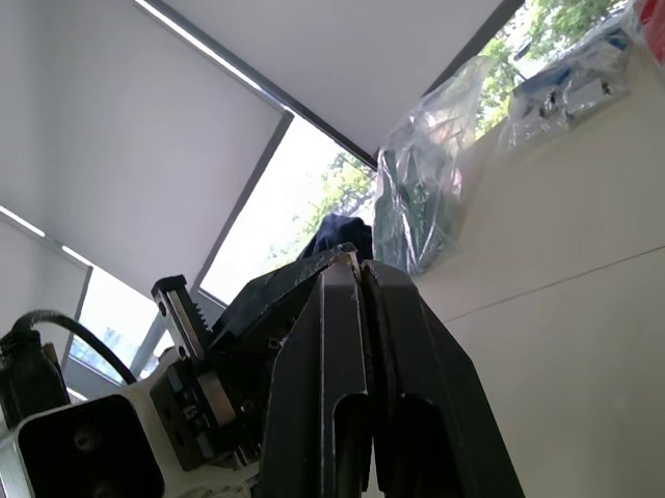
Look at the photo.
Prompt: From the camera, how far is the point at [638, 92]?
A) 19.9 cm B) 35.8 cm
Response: B)

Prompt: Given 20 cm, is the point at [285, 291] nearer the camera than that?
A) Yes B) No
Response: A)

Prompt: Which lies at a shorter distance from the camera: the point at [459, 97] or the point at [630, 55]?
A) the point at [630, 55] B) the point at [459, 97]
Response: A)

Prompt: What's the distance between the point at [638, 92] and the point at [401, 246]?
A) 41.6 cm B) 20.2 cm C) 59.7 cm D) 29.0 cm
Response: D)

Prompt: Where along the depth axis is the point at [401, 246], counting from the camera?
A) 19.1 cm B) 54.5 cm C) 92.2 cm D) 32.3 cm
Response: B)

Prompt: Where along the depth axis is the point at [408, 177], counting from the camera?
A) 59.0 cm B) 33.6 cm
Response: A)

